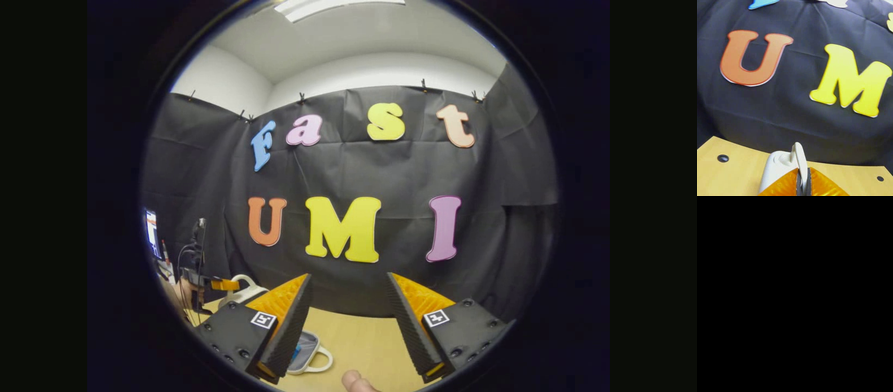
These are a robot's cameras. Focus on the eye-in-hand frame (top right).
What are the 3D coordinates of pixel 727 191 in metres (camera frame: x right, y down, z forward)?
(-0.232, 0.322, 0.251)

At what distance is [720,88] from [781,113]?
0.325m

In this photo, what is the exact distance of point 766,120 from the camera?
1.773 ft

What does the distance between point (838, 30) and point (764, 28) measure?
0.336 meters

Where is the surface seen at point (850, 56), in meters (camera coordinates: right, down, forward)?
(0.234, -0.216, 0.488)

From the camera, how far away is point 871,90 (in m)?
0.499

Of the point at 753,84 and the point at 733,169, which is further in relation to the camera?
the point at 753,84

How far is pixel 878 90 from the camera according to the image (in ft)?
1.625

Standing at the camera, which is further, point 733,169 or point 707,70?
point 707,70

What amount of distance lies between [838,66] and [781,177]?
50.6 centimetres

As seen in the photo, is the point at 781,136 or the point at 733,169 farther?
the point at 781,136

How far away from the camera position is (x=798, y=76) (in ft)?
1.699

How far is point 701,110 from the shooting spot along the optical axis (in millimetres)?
537

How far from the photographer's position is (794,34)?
50.1 centimetres

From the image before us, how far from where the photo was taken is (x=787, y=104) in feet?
1.740

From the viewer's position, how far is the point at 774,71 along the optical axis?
51.8cm

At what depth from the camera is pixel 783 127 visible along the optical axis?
1.775 ft

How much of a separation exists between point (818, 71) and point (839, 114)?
23.4 cm

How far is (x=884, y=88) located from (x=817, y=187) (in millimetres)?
598

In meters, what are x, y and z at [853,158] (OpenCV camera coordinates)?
(0.317, 0.373, 0.560)

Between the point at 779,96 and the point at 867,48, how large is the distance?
18.99 inches
